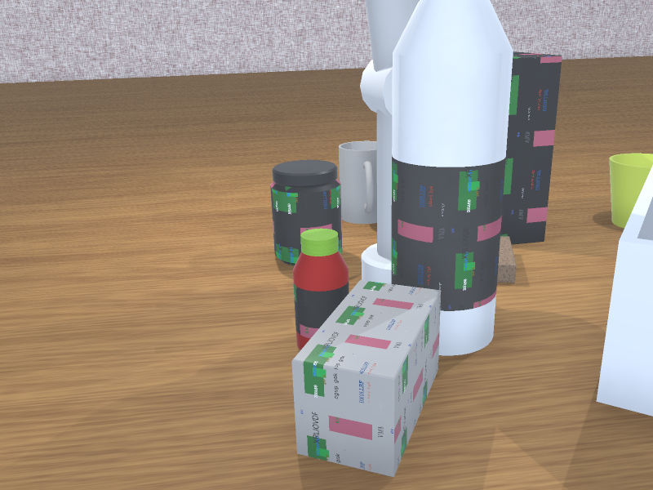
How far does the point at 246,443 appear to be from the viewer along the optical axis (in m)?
0.396

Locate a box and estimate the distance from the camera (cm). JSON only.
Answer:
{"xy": [367, 376], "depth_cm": 34.4}

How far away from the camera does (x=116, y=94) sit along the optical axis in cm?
258.1

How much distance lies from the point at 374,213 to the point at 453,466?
1.574 ft

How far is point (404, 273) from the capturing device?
1.598ft

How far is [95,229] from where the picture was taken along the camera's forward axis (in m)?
0.832

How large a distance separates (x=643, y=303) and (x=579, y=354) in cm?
10.9

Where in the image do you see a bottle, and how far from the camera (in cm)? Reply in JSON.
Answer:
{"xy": [317, 282], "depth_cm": 47.5}

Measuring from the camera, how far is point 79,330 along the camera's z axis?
554 mm

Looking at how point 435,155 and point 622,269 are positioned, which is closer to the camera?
point 622,269

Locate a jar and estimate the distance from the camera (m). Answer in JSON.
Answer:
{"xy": [304, 204], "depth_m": 0.649}

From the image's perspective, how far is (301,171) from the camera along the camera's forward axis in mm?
654

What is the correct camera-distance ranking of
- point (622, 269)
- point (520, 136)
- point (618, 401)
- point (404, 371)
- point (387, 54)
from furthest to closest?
point (520, 136) > point (387, 54) > point (618, 401) > point (622, 269) > point (404, 371)

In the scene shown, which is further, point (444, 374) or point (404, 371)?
point (444, 374)

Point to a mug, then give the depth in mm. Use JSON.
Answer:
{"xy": [358, 181], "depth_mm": 799}

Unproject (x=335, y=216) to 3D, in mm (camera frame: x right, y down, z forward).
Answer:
(10, -32, 672)

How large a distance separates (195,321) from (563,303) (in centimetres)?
34.6

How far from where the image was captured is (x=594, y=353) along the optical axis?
1.600 ft

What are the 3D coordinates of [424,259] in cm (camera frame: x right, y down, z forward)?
(7.6, 1.1, 46.9)

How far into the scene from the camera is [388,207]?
582 millimetres

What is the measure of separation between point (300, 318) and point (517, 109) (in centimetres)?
35.8
